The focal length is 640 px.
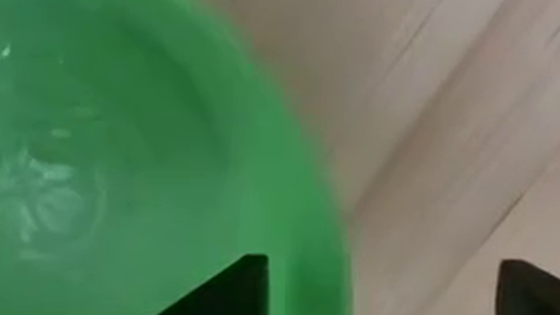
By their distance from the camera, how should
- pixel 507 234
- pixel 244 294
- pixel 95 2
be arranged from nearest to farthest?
pixel 244 294 → pixel 95 2 → pixel 507 234

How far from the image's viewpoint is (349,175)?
136mm

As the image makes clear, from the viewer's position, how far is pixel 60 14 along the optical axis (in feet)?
0.401

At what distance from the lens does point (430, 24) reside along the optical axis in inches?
4.90

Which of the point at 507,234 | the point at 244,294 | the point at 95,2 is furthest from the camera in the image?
the point at 507,234

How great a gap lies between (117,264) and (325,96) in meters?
0.059

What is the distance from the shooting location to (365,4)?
0.403ft

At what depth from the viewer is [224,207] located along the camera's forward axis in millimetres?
138

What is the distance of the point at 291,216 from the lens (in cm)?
13.4

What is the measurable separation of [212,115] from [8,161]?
0.139 ft

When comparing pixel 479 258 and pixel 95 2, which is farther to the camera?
pixel 479 258

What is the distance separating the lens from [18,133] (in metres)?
0.131

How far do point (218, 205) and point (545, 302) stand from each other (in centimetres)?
7.3

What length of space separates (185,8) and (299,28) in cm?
2.2

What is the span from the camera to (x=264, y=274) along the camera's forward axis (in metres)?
0.100

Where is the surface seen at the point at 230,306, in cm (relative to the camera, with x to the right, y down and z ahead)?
(-0.6, 1.9, 8.4)

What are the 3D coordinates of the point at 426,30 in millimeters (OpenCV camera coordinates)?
(29, -25, 125)

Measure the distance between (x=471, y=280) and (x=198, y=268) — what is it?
0.063 meters

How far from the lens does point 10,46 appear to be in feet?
0.410

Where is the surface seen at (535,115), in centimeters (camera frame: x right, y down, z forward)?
(5.4, -0.9, 13.2)

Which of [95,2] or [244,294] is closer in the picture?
[244,294]

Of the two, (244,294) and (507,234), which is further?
(507,234)

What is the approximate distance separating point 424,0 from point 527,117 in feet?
0.111
